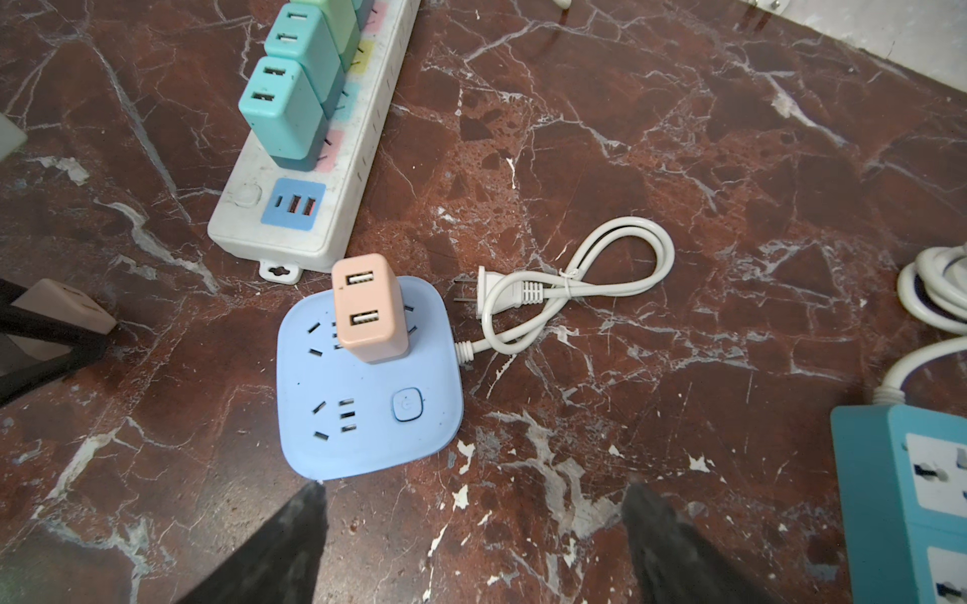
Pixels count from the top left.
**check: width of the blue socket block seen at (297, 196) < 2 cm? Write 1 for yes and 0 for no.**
0

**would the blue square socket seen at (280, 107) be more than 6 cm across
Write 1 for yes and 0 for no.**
0

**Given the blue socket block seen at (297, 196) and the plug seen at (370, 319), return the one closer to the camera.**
The plug

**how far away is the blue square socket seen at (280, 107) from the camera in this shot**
About 18.7 cm

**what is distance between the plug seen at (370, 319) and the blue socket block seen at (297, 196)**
About 12.1 cm

